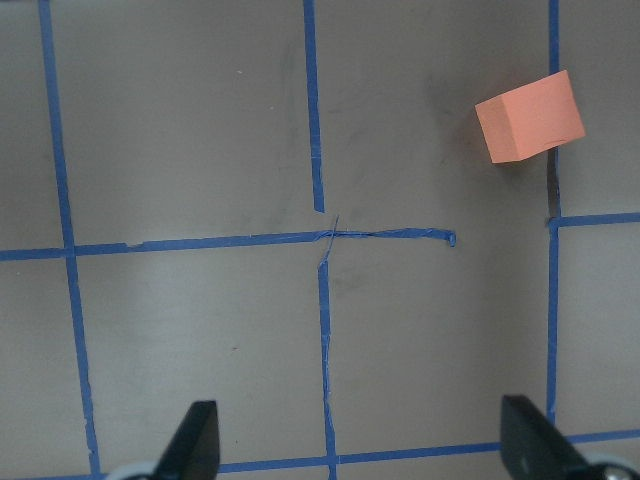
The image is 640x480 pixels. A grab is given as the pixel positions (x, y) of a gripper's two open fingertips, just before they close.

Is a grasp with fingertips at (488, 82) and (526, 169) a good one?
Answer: Yes

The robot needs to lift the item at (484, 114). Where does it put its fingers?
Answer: [[516, 79], [535, 159]]

